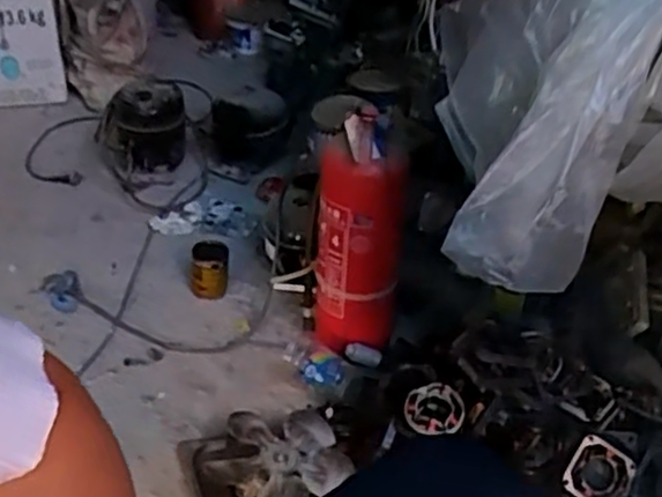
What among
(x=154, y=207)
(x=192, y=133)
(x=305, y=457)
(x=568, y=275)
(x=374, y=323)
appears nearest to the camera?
(x=568, y=275)

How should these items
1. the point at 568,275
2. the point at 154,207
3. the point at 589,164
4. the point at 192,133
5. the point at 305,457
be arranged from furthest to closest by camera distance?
the point at 192,133, the point at 154,207, the point at 305,457, the point at 568,275, the point at 589,164

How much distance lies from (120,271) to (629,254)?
0.89 meters

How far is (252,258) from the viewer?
4.922ft

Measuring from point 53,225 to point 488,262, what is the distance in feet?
3.45

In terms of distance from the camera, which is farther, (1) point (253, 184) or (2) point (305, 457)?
(1) point (253, 184)

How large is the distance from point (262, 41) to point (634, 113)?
161.4 cm

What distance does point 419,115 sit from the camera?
1.62 meters

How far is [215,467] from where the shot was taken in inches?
38.33

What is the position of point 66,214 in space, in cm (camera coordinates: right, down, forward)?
(-53.1, -6.8, 157.0)

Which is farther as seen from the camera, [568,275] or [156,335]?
[156,335]

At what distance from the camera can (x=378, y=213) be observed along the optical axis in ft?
3.49

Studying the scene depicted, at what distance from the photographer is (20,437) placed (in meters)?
0.30

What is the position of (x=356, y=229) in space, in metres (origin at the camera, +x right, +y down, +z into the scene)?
(0.037, -0.027, 1.105)

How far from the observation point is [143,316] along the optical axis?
1.31 m

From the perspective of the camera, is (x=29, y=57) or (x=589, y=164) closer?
(x=589, y=164)

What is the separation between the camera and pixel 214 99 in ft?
5.67

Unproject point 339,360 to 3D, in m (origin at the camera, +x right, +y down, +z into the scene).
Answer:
(0.013, 0.172, 1.190)

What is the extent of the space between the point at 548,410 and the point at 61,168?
1153 mm

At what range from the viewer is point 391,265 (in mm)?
1157

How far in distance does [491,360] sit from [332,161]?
1.199 ft

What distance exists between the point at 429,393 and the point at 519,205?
0.40 meters

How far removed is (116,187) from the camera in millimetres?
1623
